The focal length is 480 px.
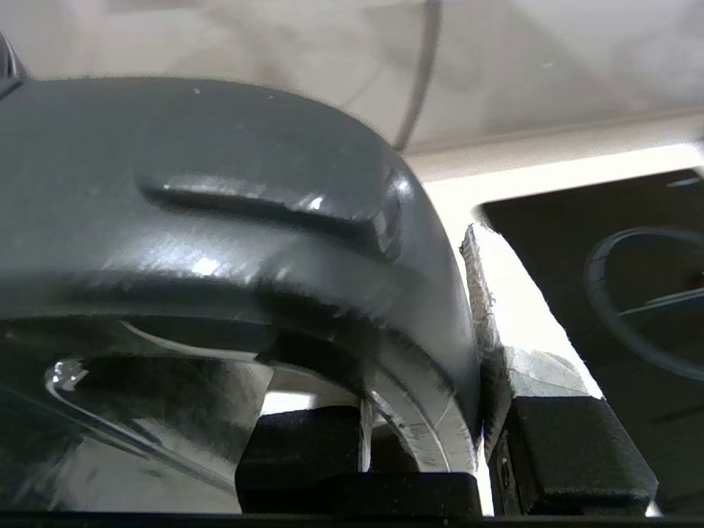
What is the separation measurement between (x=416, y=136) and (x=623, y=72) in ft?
0.820

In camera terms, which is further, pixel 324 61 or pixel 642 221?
pixel 642 221

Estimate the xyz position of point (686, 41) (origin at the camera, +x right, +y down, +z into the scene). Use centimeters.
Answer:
(37.6, -25.1, 52.0)

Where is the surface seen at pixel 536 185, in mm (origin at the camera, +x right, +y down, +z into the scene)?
(232, -99, 592)

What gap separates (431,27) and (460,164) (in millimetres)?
172

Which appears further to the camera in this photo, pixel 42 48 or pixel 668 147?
pixel 668 147

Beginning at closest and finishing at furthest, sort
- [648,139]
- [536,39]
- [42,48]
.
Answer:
1. [42,48]
2. [536,39]
3. [648,139]

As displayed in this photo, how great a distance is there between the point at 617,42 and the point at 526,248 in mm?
242

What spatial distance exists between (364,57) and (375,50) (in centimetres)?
1.2

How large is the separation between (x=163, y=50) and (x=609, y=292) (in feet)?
1.584

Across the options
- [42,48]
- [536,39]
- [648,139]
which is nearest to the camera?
[42,48]

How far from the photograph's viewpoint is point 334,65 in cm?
45.4

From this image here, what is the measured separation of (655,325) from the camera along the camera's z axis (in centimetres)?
45.8

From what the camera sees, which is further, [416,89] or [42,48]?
[416,89]

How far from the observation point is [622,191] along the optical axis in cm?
58.0

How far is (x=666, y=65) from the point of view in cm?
53.8

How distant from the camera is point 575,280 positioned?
49.8 cm

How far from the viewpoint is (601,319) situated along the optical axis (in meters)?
0.464

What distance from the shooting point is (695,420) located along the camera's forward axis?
1.282ft

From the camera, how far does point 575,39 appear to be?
1.605 feet

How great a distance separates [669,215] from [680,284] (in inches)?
4.43

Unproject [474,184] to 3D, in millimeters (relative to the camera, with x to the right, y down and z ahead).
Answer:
(152, -99, 588)

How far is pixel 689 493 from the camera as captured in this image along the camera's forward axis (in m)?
0.352
